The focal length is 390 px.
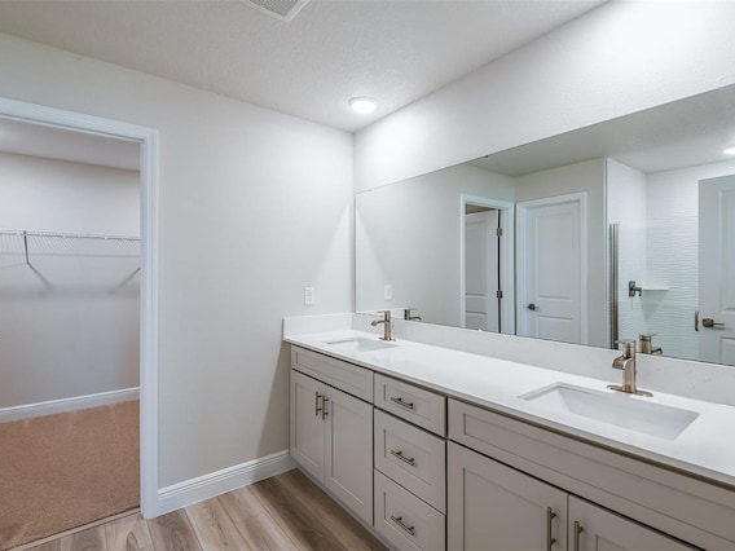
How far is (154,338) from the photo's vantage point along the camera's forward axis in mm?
2102

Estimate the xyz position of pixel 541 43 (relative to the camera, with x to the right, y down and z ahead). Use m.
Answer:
(0.76, -1.02, 1.68)

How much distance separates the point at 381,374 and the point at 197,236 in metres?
1.31

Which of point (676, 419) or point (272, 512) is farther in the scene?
point (272, 512)

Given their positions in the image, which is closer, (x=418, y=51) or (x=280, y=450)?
(x=418, y=51)

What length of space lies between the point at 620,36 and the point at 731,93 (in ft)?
1.47

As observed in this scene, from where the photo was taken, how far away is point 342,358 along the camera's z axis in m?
1.98

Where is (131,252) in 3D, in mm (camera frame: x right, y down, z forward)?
(-2299, -221, 3931)

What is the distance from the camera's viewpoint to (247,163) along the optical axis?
241cm

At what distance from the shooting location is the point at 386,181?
102 inches

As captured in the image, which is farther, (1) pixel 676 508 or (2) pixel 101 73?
(2) pixel 101 73

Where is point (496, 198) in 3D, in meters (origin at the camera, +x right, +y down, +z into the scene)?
(0.65, -0.39, 1.95)

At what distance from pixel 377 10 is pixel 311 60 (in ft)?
1.53

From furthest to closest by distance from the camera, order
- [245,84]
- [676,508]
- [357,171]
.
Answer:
[357,171] → [245,84] → [676,508]

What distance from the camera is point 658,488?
0.90 m

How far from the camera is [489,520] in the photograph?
4.21 ft

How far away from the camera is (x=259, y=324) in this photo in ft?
8.08

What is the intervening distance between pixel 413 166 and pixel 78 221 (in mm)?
3194

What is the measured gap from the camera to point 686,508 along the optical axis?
86 centimetres

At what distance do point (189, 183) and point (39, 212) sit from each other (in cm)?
228

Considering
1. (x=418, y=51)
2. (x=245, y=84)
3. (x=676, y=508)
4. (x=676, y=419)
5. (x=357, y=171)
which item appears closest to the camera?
(x=676, y=508)

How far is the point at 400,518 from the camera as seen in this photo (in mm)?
1646

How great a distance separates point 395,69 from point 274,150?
0.94 m
